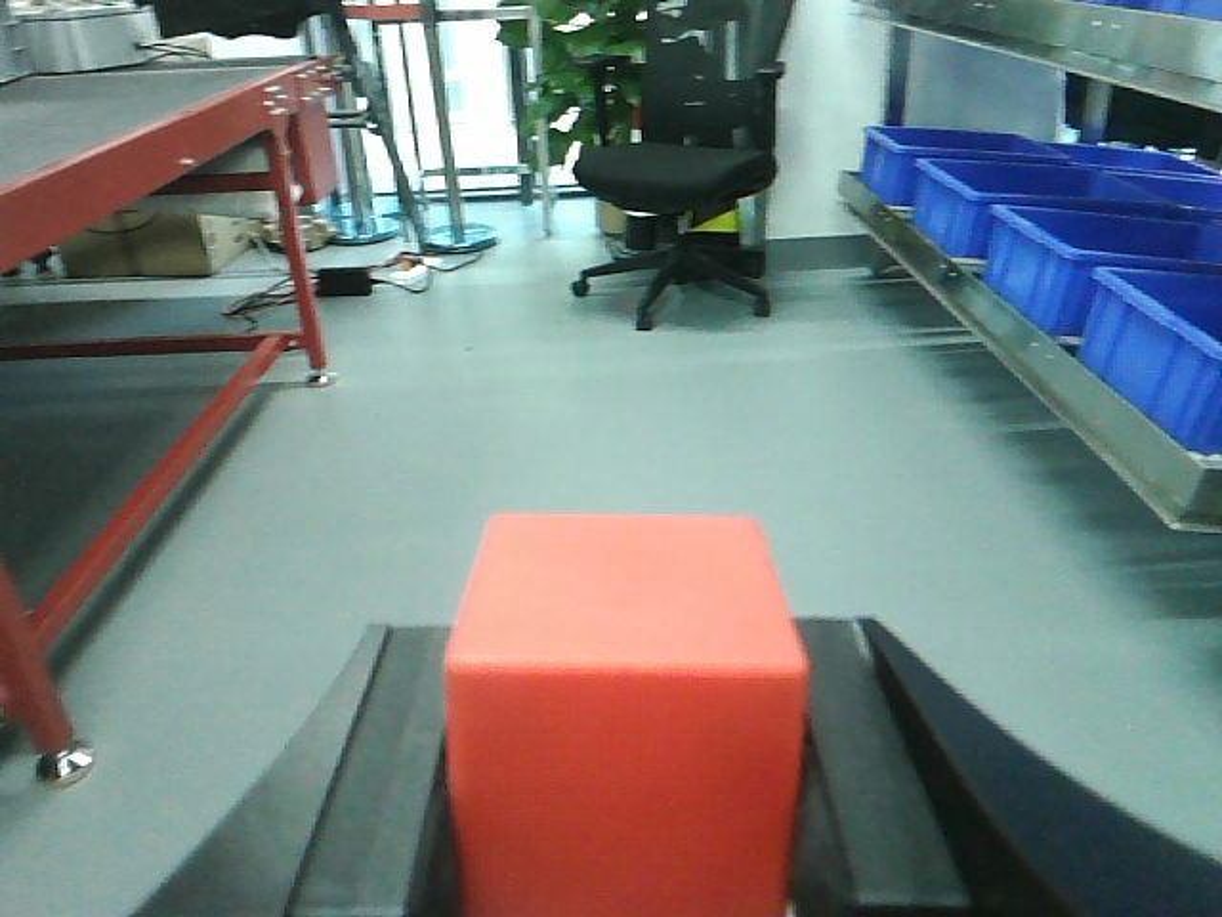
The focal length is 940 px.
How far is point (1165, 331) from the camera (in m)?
1.37
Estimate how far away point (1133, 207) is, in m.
2.02
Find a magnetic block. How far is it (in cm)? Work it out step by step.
Position in the image: (631, 669)
Endpoints: (447, 716), (804, 716)
Span in the image = 804 - 447 = 357 px
True span ~ 3.2 cm
Depth = focal length * true span / span in the image = 940 * 3.2 / 357 = 8.4 cm
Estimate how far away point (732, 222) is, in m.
3.23
